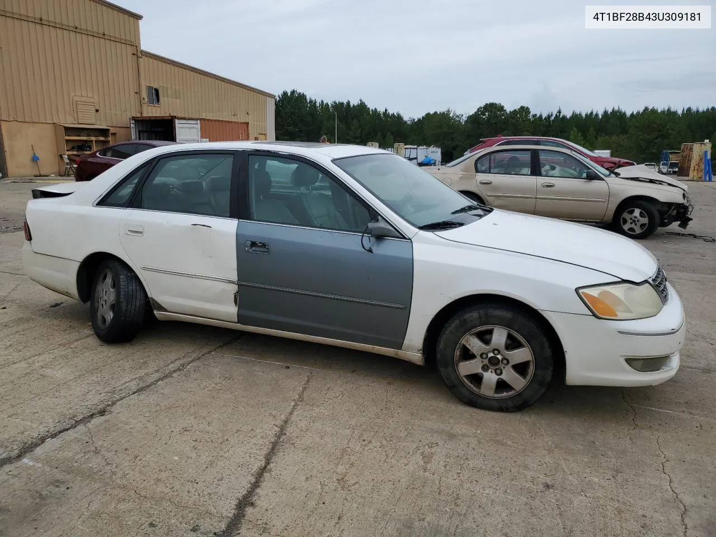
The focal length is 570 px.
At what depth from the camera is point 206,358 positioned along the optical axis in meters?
4.21

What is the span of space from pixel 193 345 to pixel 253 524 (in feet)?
7.32

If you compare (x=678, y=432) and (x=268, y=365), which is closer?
(x=678, y=432)

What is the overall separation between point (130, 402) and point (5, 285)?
11.5 ft

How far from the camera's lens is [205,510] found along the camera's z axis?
2547mm

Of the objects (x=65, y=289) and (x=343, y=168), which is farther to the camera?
(x=65, y=289)

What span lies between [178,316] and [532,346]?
8.31 feet

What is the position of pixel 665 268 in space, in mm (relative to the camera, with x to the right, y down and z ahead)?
(3897, 4, 7270)

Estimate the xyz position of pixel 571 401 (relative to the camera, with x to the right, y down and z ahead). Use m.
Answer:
(1.35, 0.84, 3.61)

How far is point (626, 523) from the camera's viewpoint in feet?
8.12

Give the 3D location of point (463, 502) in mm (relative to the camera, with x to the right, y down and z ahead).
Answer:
(481, 1065, 2619)

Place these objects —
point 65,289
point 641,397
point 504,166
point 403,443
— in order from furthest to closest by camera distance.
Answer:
point 504,166
point 65,289
point 641,397
point 403,443

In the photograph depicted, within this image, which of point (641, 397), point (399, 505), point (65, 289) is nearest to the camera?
point (399, 505)

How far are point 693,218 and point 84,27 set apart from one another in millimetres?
23757

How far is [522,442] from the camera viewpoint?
3111 mm

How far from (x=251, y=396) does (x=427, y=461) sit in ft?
4.10

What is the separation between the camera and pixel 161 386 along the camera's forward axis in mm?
3750

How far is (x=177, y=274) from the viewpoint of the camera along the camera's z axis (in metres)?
4.12

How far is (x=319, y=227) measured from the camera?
372 centimetres

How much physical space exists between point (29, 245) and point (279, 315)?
2426 mm

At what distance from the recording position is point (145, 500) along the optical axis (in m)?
2.61

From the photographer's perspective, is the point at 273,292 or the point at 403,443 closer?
the point at 403,443

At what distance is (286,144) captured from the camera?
13.8ft
